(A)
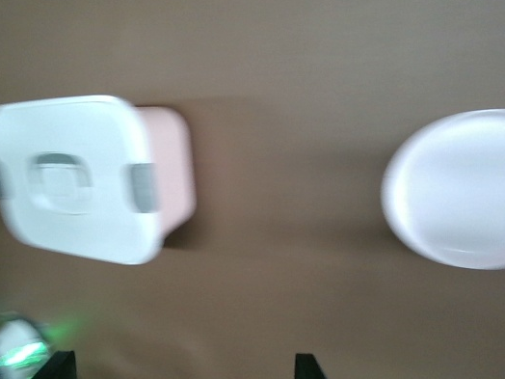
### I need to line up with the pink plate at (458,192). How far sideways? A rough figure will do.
The side-to-side move that centers the gripper on the pink plate at (458,192) is 12 in to the right.

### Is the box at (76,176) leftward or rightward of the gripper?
Measured against the claw, the box at (76,176) lies left.

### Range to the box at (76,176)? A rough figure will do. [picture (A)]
The box at (76,176) sits 21 in from the camera.

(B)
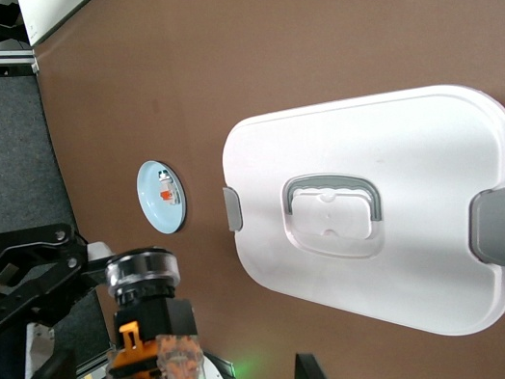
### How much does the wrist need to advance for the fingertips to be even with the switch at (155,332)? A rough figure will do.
Only counting the approach direction, the switch at (155,332) is forward of the fingertip plane by 2 in.

